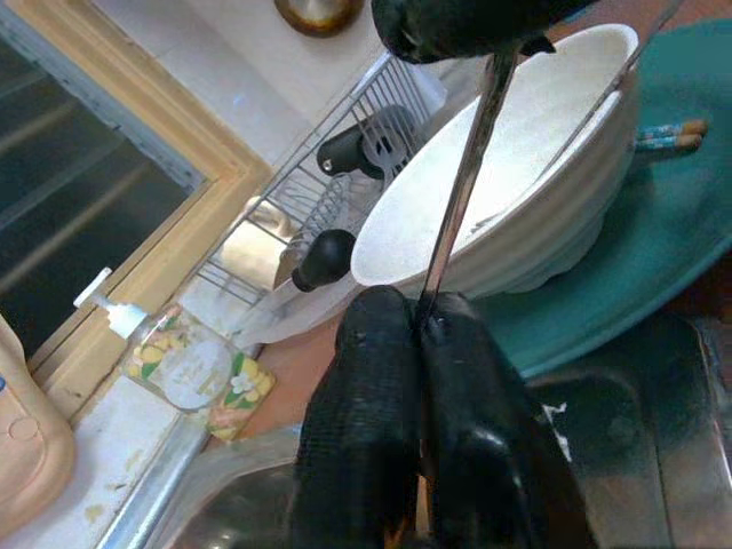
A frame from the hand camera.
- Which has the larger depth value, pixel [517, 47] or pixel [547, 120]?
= pixel [547, 120]
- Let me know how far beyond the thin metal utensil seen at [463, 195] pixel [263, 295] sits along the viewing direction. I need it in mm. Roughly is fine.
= 478
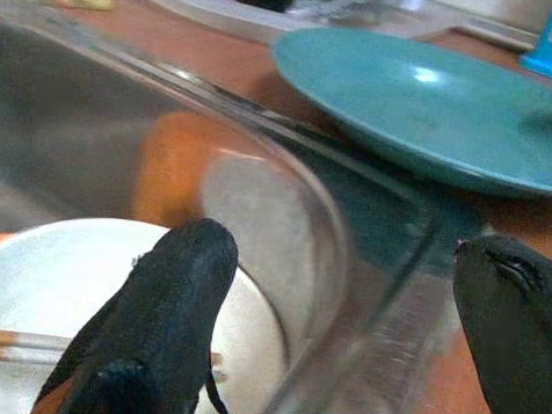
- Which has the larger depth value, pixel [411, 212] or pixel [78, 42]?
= pixel [78, 42]
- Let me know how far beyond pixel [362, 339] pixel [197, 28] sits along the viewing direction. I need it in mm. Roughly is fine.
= 269
